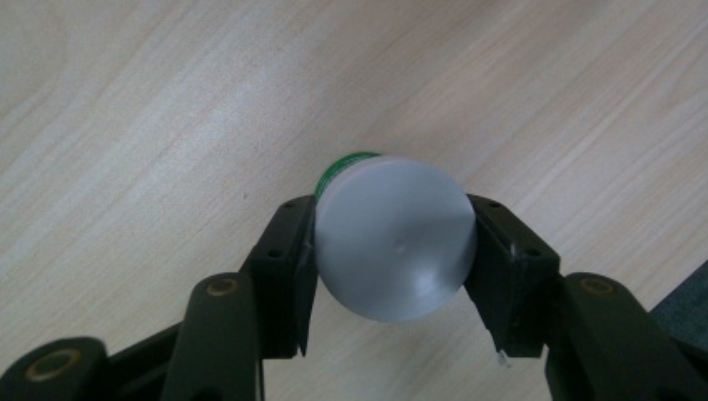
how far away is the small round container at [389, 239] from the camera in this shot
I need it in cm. 8.3 cm
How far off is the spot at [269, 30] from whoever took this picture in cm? 12.5 cm
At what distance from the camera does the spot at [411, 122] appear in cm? 13.7 cm
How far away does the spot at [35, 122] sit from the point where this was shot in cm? 12.0 cm
